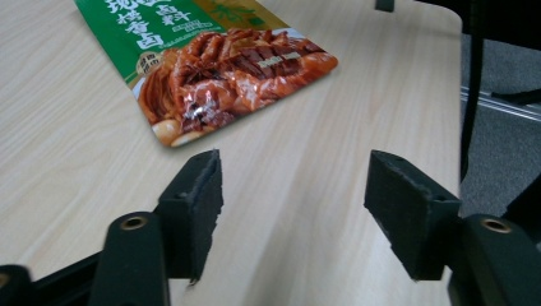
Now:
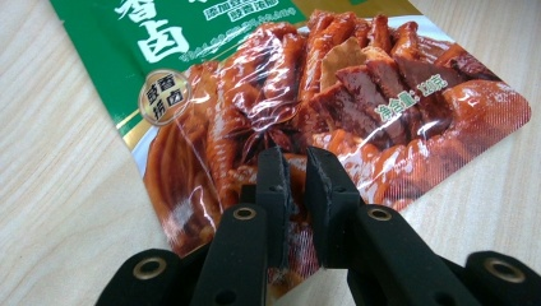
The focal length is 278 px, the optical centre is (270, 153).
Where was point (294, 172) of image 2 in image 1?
[213, 86]
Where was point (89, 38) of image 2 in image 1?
[110, 42]
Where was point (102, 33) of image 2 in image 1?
[117, 39]
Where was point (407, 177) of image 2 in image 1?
[273, 91]
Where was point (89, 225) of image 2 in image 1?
[107, 121]
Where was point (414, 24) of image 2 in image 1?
[286, 32]
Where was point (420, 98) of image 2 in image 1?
[282, 59]
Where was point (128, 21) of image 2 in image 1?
[131, 33]
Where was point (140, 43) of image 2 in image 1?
[138, 42]
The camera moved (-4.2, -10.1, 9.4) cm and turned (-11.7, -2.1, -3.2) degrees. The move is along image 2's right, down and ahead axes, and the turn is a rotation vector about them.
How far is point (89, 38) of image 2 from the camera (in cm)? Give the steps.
In image 1: (110, 42)
Lens distortion: small
With the camera's turn undone = (110, 42) rotated by (11.7, 2.1, 3.2) degrees = (115, -37)
Shift in y = -37 − 38 = -75 px
Pixels from centre = -37 − 153 = -190 px
Depth = (focal length × move down − pixels from centre × move ahead) / shift = (278 × (-10.1) − (-190) × 9.4) / (-75) = (-2807.8 − (-1786)) / (-75) = -1021.8 / (-75) = 13.6 cm
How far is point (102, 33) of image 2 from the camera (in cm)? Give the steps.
In image 1: (117, 39)
Lens distortion: small
With the camera's turn undone = (117, 39) rotated by (11.7, 2.1, 3.2) degrees = (122, -41)
Shift in y = -41 − 33 = -74 px
Pixels from centre = -41 − 153 = -194 px
Depth = (focal length × move down − pixels from centre × move ahead) / shift = (278 × (-10.1) − (-194) × 9.4) / (-74) = (-2807.8 − (-1823.6)) / (-74) = -984.2 / (-74) = 13.3 cm
